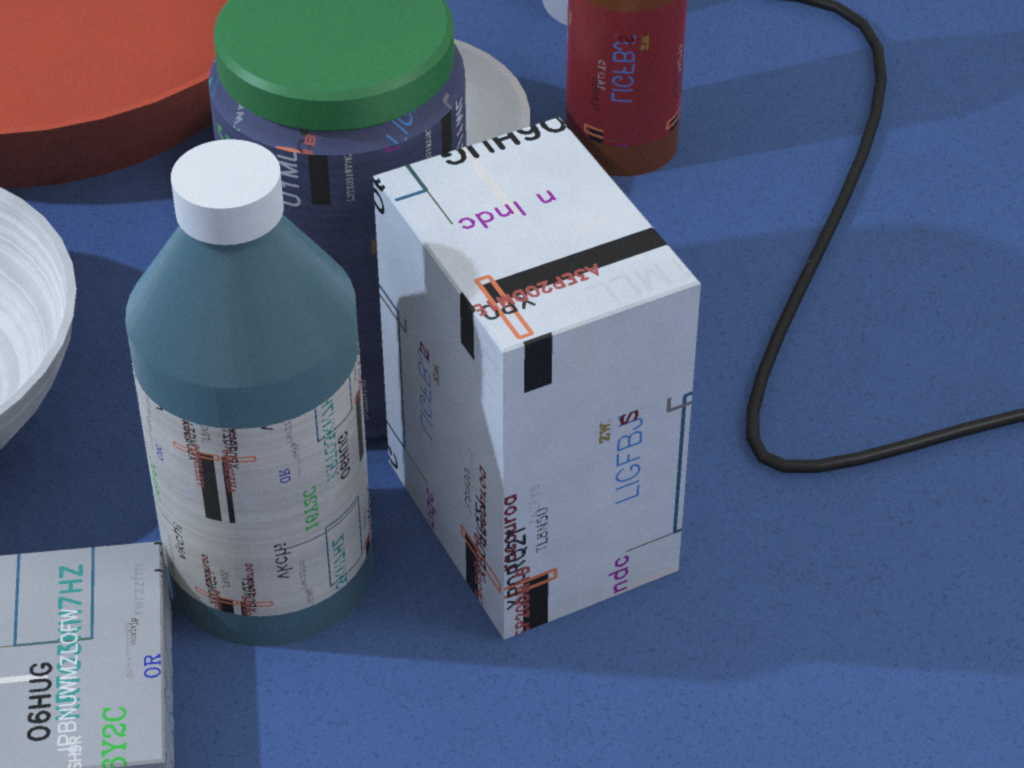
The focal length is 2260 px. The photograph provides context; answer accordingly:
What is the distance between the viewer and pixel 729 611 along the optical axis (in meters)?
0.723

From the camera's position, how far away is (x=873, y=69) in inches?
36.57

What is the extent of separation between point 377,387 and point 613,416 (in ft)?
0.378

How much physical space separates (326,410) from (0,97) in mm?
321

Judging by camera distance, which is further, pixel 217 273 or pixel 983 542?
pixel 983 542

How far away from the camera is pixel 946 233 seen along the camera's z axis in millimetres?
855

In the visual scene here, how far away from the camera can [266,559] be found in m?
0.684

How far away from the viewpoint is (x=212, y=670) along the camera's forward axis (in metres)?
0.706

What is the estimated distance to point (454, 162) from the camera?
2.245ft

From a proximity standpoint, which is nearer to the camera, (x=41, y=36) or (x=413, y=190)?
(x=413, y=190)

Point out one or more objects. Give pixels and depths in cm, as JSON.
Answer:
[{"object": "bottle", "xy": [251, 408], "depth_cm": 63.9}]

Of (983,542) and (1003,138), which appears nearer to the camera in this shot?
(983,542)

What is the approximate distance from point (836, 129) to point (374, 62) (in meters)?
0.277

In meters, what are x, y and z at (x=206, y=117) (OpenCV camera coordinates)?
(-0.120, -0.105, 0.891)

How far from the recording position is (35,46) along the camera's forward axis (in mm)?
934

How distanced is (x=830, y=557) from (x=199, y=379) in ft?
0.744

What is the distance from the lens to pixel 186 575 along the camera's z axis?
2.303ft

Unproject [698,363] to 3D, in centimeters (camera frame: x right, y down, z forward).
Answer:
(6.6, -0.7, 80.4)
